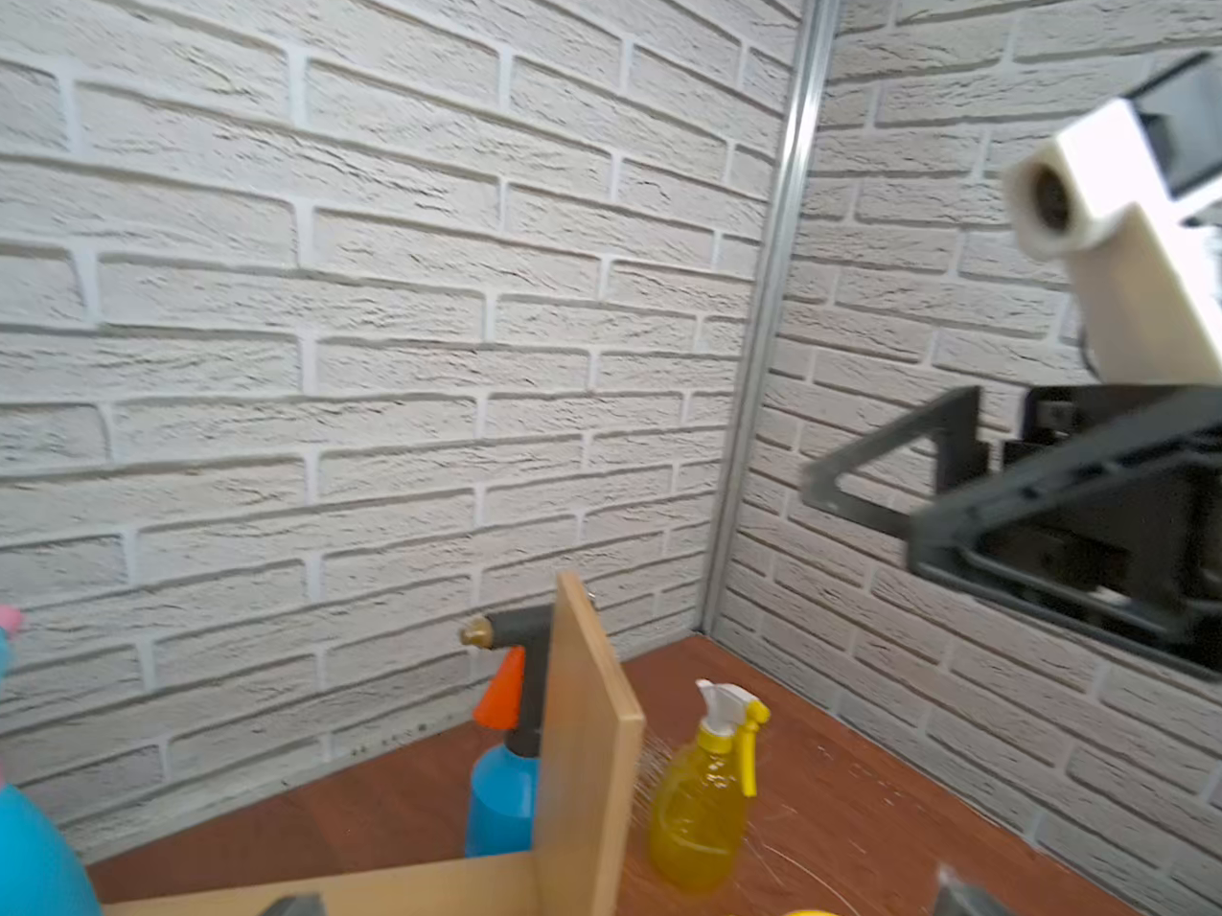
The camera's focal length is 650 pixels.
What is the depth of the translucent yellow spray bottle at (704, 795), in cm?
56.9
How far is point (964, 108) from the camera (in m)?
0.689
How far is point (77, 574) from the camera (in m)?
0.477
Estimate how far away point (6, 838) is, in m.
0.309
